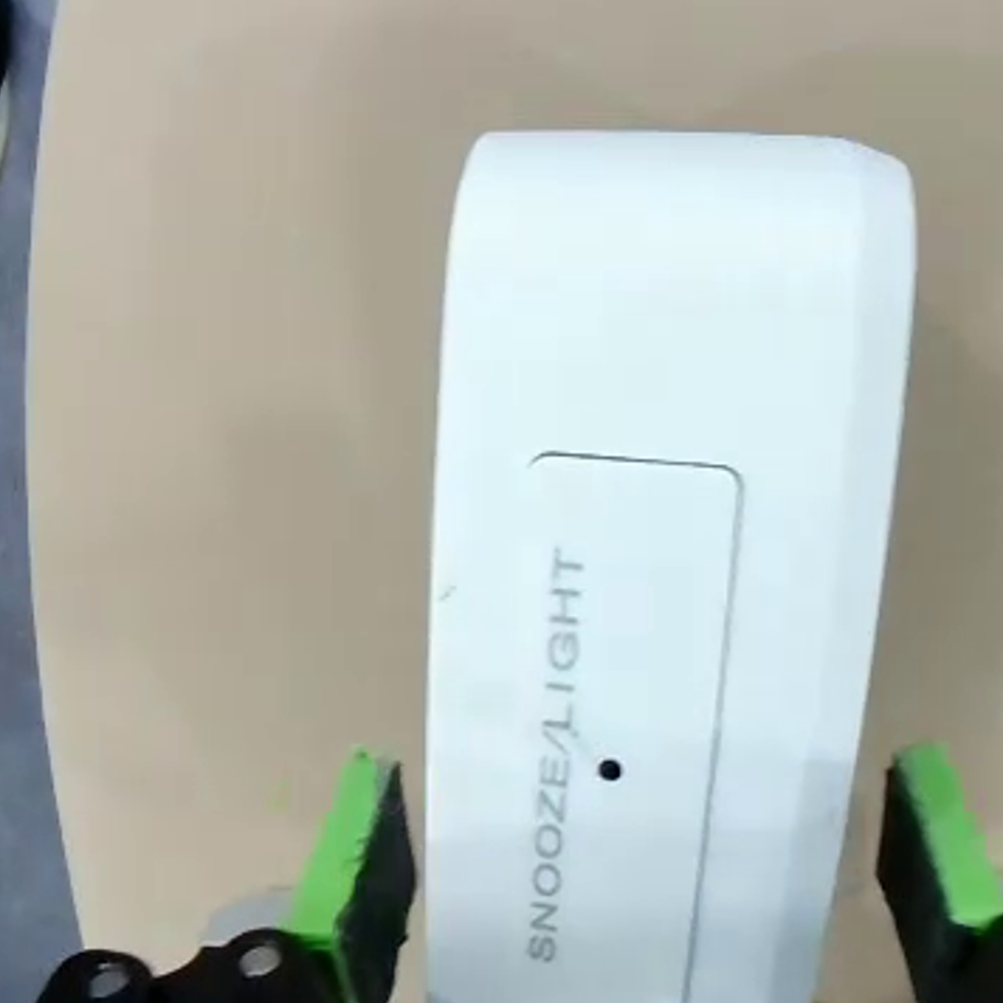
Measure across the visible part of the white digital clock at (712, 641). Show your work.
True size ~ 4.6 cm
Opposite edges: (430, 623), (871, 652)
Size in the image = sqrt((871 - 430)**2 + (652 - 623)**2) = 442 px
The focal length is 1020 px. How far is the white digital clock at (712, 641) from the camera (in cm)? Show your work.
Distance = focal length * true size / size in the image = 1020 * 4.6 / 442 = 10.6 cm
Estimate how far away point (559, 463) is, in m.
0.100
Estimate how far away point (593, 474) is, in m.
0.100
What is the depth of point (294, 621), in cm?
18.2
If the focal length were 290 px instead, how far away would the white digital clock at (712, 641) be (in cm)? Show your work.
Distance = focal length * true size / size in the image = 290 * 4.6 / 442 = 3.0 cm
